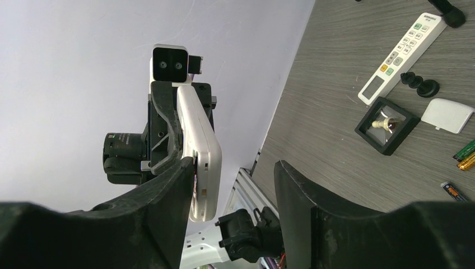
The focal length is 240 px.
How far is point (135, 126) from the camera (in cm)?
67.1
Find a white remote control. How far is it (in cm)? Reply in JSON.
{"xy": [429, 25], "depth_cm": 34.0}
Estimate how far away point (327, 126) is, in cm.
50.1
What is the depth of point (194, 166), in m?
0.135
